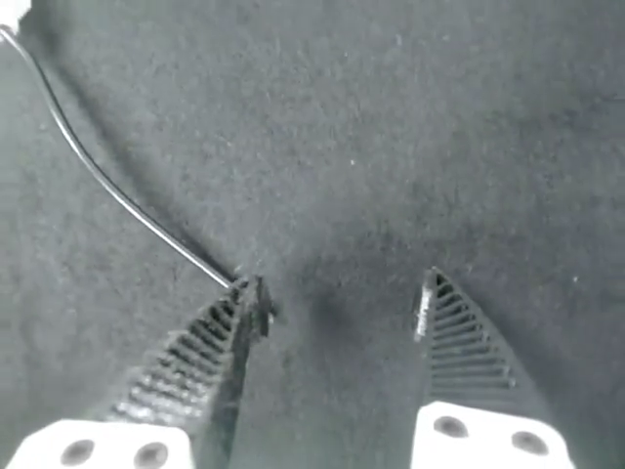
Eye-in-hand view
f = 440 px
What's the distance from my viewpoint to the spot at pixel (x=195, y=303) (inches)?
6 in
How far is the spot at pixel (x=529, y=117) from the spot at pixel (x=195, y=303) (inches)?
5 in
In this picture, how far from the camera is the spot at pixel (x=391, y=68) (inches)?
6 in
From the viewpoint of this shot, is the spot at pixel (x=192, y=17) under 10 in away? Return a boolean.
true
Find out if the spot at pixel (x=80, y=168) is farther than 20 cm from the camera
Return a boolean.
false
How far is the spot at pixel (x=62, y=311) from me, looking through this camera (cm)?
15 cm
